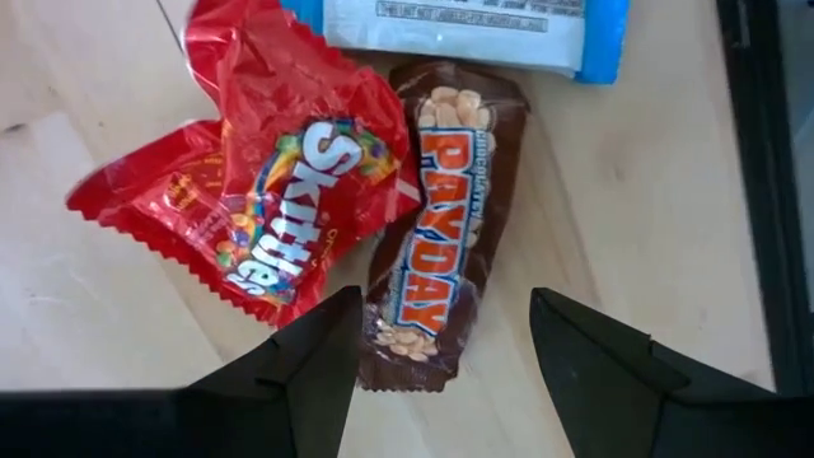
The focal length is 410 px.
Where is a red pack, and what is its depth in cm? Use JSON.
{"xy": [275, 202], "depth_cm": 9.6}
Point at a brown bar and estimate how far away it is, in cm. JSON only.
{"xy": [427, 242], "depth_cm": 10.6}
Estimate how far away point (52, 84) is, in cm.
10.4
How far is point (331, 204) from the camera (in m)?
0.102
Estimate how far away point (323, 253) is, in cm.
10.7
